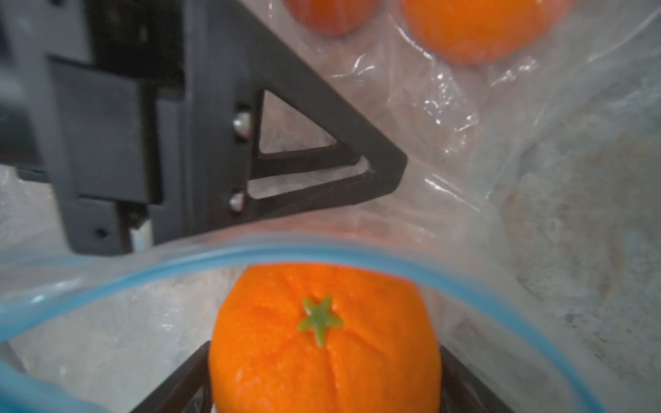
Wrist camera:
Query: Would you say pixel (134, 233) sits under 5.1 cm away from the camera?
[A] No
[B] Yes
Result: A
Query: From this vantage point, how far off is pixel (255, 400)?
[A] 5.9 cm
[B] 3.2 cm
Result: A
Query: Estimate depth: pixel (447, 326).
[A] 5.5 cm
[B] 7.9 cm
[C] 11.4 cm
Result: C
